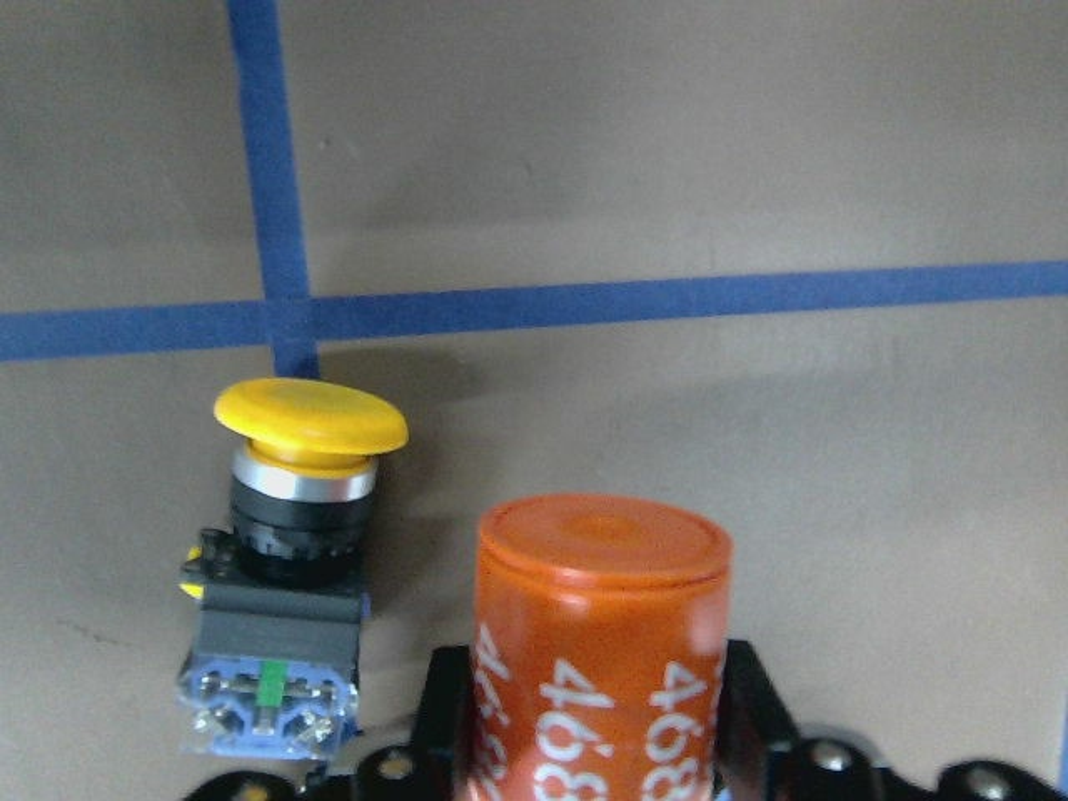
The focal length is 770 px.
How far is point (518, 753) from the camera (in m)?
0.13
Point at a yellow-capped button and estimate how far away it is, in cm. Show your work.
Position in the image: (302, 424)
Edge pixels: (226, 426), (406, 426)
Span in pixels = 406 − 226 = 180 px
Real span ≈ 3.6 cm
Depth = focal length × real span ÷ span in pixels = 770 × 3.6 ÷ 180 = 15.4 cm
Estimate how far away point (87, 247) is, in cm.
16.7
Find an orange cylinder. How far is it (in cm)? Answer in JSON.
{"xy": [603, 591], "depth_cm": 12.4}
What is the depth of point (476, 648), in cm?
14.2
